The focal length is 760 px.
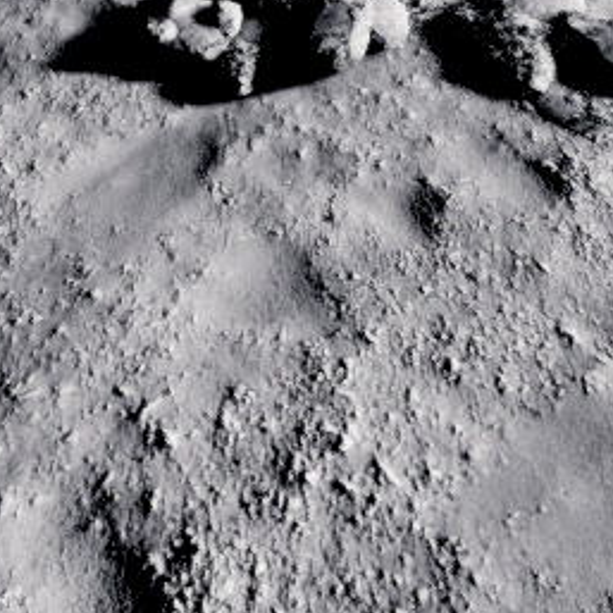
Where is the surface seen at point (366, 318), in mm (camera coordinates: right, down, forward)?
(419, 58, 5279)

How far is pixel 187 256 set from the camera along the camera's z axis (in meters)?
5.72

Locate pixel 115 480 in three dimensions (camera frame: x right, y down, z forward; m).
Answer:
(-1.09, 0.97, 4.64)

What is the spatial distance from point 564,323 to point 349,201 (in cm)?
190

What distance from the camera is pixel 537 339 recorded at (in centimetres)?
510

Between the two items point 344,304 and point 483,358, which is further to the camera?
point 344,304

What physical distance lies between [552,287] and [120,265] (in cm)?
313

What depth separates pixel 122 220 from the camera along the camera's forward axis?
19.8 ft

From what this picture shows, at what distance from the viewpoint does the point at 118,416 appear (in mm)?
4901

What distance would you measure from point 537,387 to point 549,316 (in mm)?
599

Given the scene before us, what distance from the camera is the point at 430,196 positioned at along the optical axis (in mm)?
5963

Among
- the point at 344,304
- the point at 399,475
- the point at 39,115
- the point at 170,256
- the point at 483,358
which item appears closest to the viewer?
the point at 399,475

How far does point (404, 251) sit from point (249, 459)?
194cm

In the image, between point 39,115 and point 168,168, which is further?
point 39,115

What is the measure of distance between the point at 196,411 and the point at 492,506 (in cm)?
185

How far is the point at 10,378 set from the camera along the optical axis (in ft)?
17.0

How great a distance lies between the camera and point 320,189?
611 cm

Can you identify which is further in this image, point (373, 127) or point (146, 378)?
point (373, 127)

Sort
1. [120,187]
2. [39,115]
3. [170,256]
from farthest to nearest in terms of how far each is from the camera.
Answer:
[39,115] > [120,187] > [170,256]

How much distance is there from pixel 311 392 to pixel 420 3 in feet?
14.7

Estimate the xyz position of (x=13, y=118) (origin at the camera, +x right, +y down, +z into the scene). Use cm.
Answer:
(-265, -174, 691)

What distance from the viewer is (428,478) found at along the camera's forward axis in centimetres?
454

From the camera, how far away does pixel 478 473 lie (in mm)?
4540
